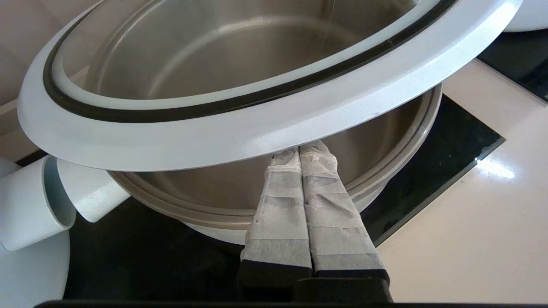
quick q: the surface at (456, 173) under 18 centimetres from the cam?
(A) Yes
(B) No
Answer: B
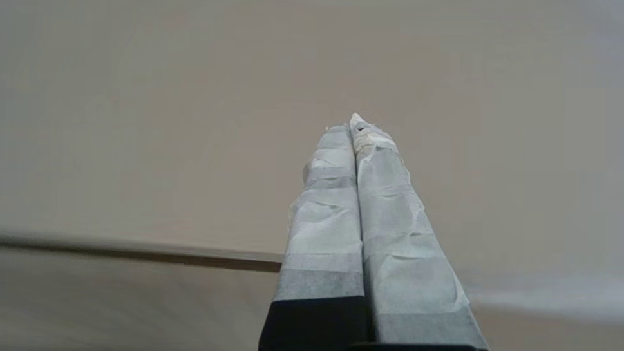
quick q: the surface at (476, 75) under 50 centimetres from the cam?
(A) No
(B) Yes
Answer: B
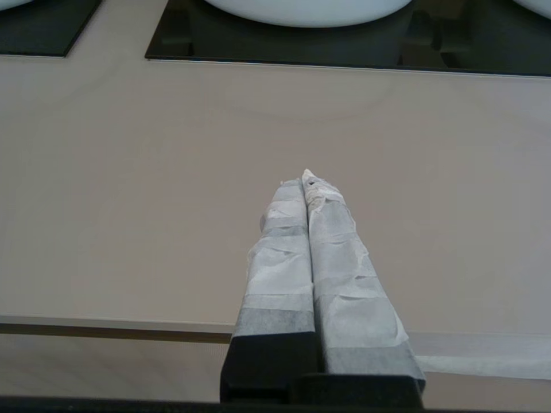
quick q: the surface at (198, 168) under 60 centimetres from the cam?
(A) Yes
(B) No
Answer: A
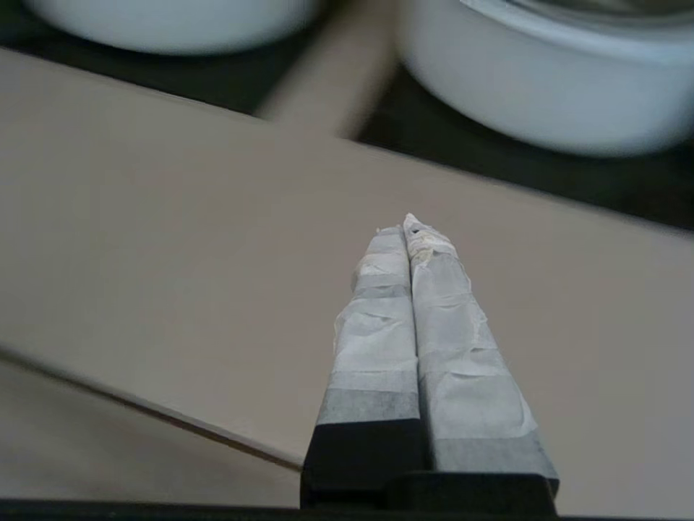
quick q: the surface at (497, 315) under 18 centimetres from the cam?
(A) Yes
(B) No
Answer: B
